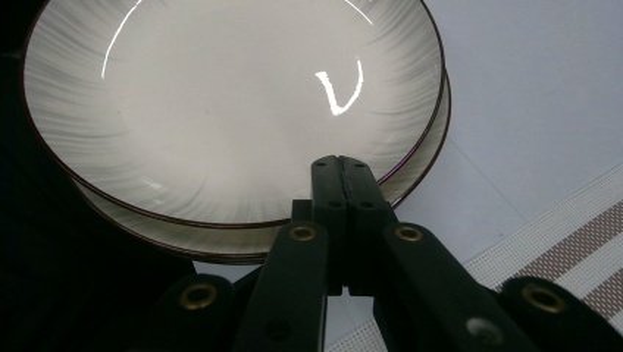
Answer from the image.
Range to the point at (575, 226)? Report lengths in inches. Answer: ~6.2 inches
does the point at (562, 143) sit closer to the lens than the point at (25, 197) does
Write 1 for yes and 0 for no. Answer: 1
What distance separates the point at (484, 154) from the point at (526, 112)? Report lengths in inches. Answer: ~1.9 inches
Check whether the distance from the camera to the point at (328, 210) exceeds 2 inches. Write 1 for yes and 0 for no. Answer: 1
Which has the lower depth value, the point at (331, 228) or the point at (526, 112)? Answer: the point at (331, 228)
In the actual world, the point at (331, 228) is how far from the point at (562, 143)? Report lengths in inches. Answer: ~7.0 inches
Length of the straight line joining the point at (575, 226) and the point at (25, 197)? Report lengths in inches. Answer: ~13.4 inches
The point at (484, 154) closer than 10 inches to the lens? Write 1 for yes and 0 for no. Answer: 1
